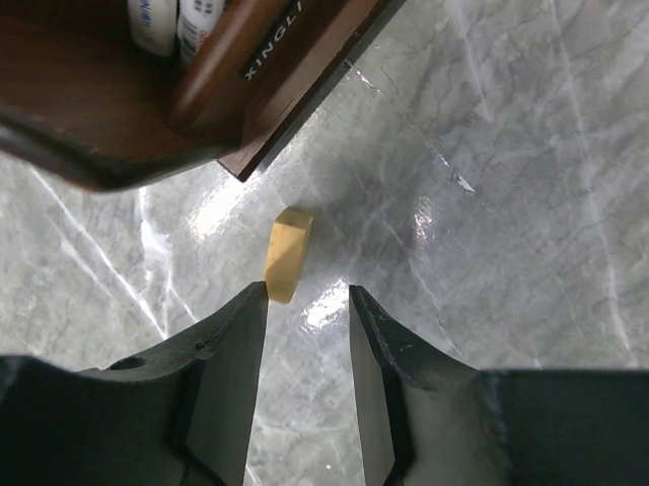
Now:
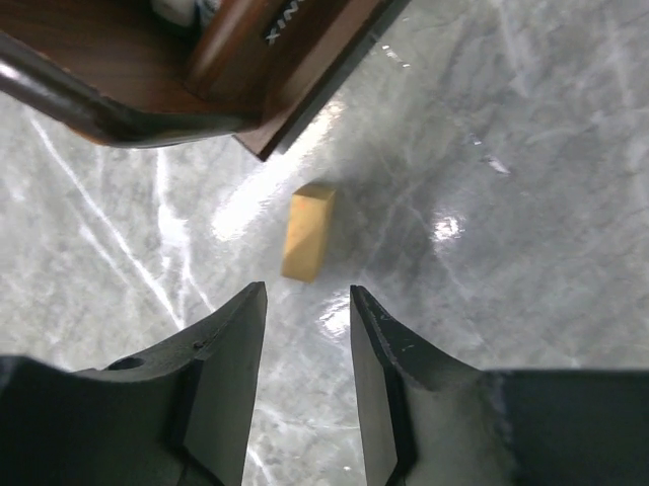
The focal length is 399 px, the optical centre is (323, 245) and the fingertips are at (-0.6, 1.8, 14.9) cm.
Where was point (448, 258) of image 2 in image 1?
[421, 270]
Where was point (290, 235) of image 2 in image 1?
[270, 254]
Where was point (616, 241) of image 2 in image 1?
[572, 253]
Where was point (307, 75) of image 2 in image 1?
[285, 101]
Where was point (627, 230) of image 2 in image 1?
[582, 243]
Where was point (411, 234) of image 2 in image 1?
[385, 247]
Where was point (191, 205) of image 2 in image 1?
[173, 220]
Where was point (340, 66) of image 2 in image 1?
[316, 91]
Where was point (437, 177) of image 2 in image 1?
[409, 194]
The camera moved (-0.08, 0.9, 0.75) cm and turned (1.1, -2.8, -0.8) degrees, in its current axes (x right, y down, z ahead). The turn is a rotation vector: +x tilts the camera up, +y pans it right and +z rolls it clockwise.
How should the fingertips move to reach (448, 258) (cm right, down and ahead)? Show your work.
In image 1: (421, 270)
Lens distortion: small
Corrected for the turn = (421, 270) rotated by (-1.1, 2.8, 0.8) degrees = (442, 280)
Shift in y = 280 − 258 = 22 px
Pixels from centre = 280 − 245 = 35 px
Depth = (focal length × move down − pixels from centre × move ahead) ÷ shift = (399 × 0.9 − 35 × 0.75) ÷ 22 = (359.1 − 26.25) ÷ 22 = 332.85 ÷ 22 = 15.1 cm
Right of the camera = (x − centre x) × depth ÷ focal length = (448 − 323) × 15.1 ÷ 399 = 4.7 cm
Down from the camera = (y − centre y) × depth ÷ focal length = (258 − 245) × 15.1 ÷ 399 = 0.5 cm
From the fingertips = (right, down, depth) − fingertips = (4.7, 0.5, 15.1) − (-0.6, 1.8, 14.9) = (5.3, -1.3, 0.2) cm
Between the fingers? no
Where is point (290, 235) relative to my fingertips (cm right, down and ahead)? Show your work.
In image 1: (270, 254)
Lens distortion: small
Corrected for the turn = (270, 254) rotated by (-1.1, 2.8, 0.8) degrees = (290, 261)
Shift in y = 261 − 235 = 26 px
Pixels from centre = 261 − 245 = 16 px
Depth = (focal length × move down − pixels from centre × move ahead) ÷ shift = (399 × 0.9 − 16 × 0.75) ÷ 26 = (359.1 − 12) ÷ 26 = 347.1 ÷ 26 = 13.4 cm
Right of the camera = (x − centre x) × depth ÷ focal length = (290 − 323) × 13.4 ÷ 399 = -1.1 cm
Down from the camera = (y − centre y) × depth ÷ focal length = (235 − 245) × 13.4 ÷ 399 = -0.3 cm
From the fingertips = (right, down, depth) − fingertips = (-1.1, -0.3, 13.4) − (-0.6, 1.8, 14.9) = (-0.5, -2.1, -1.5) cm
Between the fingers? no
